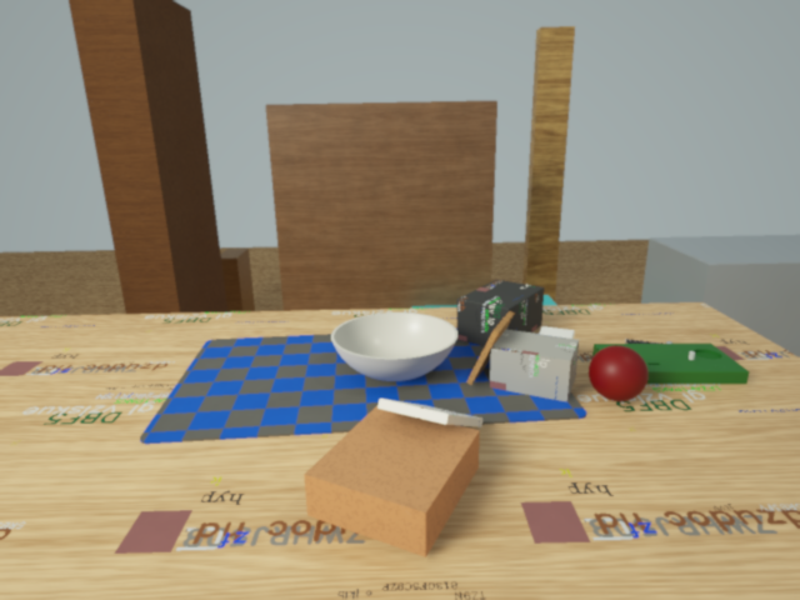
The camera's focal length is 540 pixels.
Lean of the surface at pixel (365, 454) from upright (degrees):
90 deg
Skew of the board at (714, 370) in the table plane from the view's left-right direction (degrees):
2 deg
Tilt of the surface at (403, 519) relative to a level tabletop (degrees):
90 deg
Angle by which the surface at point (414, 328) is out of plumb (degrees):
31 deg
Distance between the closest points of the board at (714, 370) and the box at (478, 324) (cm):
9 centimeters
